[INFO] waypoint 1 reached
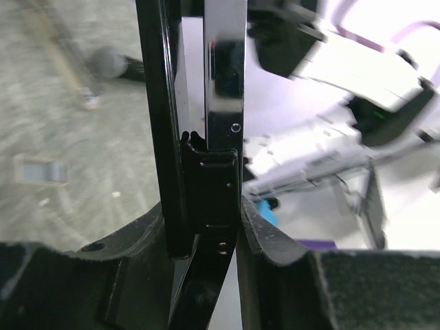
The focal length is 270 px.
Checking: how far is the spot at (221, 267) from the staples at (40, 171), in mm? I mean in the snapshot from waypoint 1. 289
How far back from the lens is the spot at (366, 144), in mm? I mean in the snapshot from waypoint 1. 440
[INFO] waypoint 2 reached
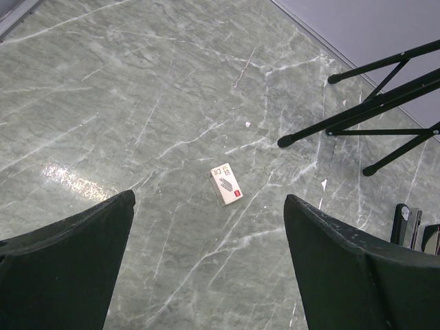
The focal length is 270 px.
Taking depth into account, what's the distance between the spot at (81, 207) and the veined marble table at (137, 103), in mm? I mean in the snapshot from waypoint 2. 155
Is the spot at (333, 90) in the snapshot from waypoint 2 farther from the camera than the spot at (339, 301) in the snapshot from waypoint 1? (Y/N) Y
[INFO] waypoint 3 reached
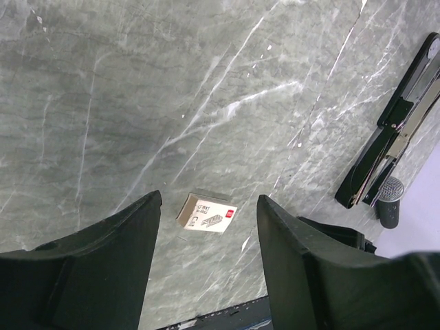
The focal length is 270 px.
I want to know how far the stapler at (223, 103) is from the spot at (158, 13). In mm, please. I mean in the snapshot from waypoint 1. 35
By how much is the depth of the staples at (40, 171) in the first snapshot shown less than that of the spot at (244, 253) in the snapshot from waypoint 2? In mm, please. 71
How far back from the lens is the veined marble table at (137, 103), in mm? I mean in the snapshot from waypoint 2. 369
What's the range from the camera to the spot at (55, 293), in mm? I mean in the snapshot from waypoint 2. 80
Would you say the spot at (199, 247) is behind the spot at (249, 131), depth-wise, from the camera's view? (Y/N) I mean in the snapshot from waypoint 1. N
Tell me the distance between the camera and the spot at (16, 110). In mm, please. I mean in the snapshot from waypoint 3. 142
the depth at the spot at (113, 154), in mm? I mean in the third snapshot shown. 186
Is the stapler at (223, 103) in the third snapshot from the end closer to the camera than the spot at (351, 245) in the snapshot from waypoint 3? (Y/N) Y
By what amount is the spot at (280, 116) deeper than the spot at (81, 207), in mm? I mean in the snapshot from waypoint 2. 163
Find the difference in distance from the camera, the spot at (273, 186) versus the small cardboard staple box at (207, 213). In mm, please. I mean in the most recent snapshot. 74
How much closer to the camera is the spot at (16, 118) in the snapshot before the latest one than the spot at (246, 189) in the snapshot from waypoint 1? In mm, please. 599
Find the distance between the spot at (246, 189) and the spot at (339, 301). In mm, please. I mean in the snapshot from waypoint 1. 878
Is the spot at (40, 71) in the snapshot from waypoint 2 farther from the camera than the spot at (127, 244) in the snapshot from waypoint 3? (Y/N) Y
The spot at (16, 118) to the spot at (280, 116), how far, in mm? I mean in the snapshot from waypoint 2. 382
